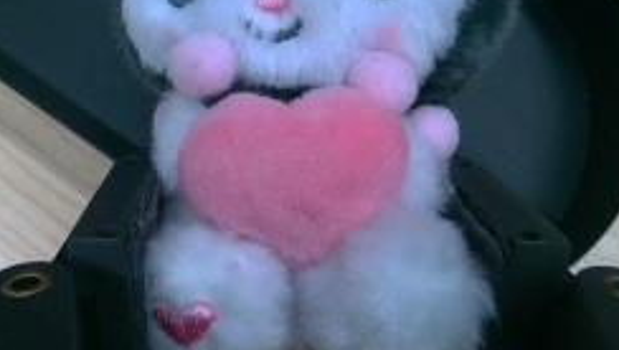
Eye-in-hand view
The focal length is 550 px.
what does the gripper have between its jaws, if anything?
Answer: it looks like it has a soft stuffed toy between its black jaws.
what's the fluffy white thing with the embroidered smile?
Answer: a plush toy
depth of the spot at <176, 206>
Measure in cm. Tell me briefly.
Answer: Close to 7.7 cm.
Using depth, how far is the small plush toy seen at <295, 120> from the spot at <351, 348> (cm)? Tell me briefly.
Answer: Roughly 2.7 cm.
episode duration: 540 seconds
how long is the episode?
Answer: 540 seconds
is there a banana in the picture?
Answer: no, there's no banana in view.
